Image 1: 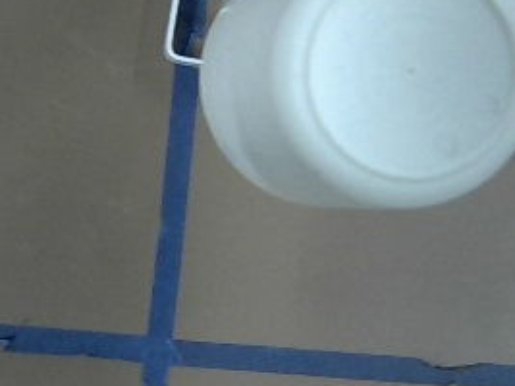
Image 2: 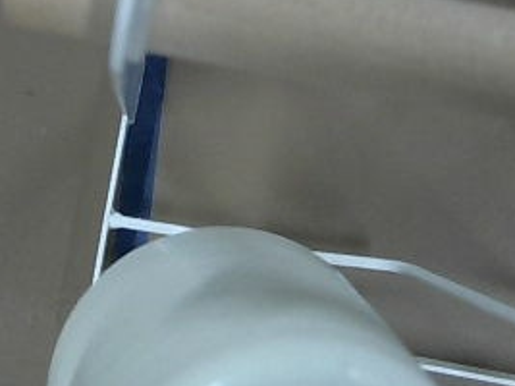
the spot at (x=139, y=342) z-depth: 14.0 cm.
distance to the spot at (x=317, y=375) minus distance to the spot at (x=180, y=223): -15.4 cm.
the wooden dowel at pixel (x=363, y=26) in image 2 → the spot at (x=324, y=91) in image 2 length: 17.6 cm.
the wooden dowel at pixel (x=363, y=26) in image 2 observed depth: 10.5 cm.
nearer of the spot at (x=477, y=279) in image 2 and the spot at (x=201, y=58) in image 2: The spot at (x=201, y=58) in image 2.
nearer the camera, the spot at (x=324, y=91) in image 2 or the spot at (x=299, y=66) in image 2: The spot at (x=299, y=66) in image 2.
